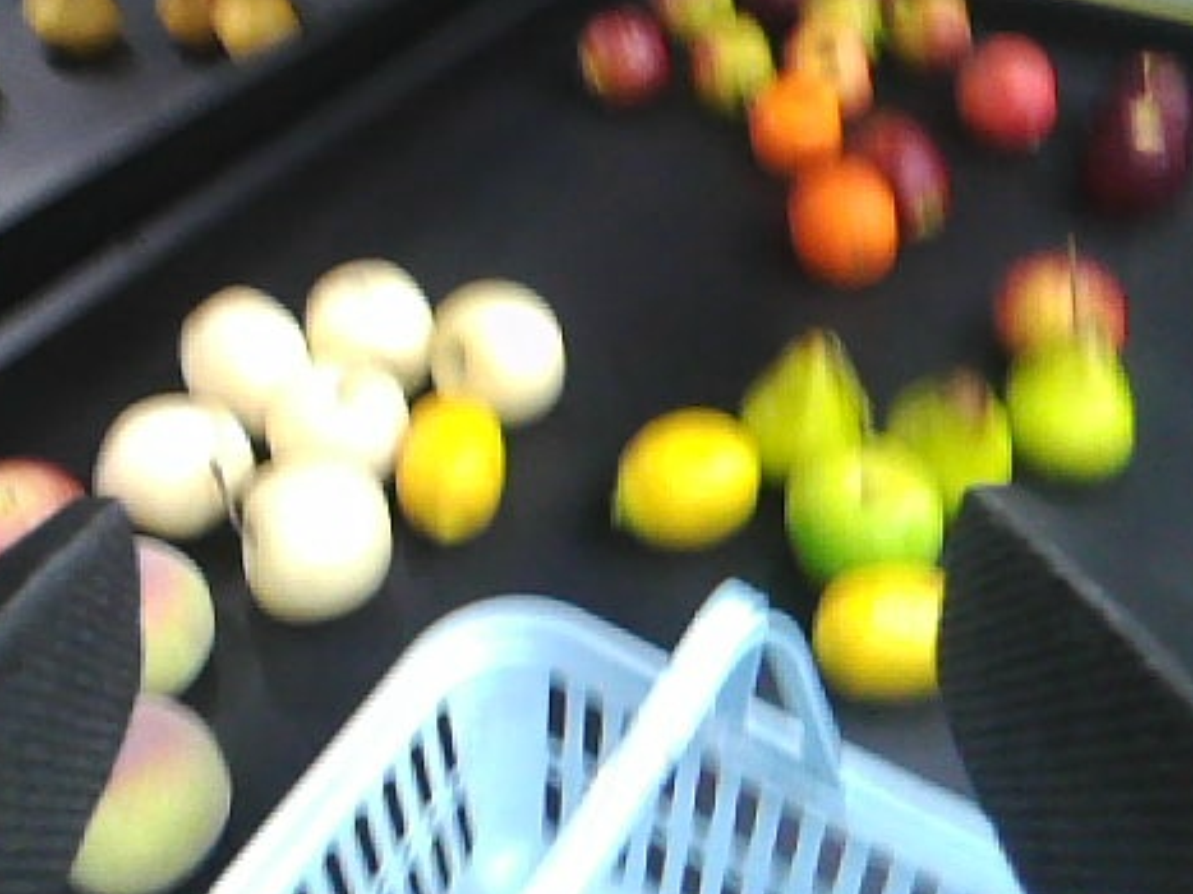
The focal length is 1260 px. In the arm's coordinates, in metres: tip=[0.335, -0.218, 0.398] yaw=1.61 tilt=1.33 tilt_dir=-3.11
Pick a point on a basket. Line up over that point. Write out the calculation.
Basket: pixel (642, 726)
Going straight down, the gripper lands: below the picture
Offset right in the picture ≈ 0.040 m
Offset up in the picture ≈ 0.132 m
Picture right, in the arm's axes = (cos(yaw), sin(yaw)) = (cos(1.61), sin(1.61)) = (-0.039, 0.999)
Picture up, in the arm's axes = (-sin(yaw), cos(yaw)) = (-0.999, -0.039)
Move = offset right · picture right + offset up · picture up = 0.040 · (-0.039, 0.999) + 0.132 · (-0.999, -0.039) = (-0.133, 0.035) m
New position = tip + move = (0.335, -0.218) + (-0.133, 0.035) = (0.202, -0.183) m
Length of the move = √((-0.133)² + 0.035²) = 0.138 m
Lined up already (within 0.02 m)? 0.138 ≥ 0.02, so no
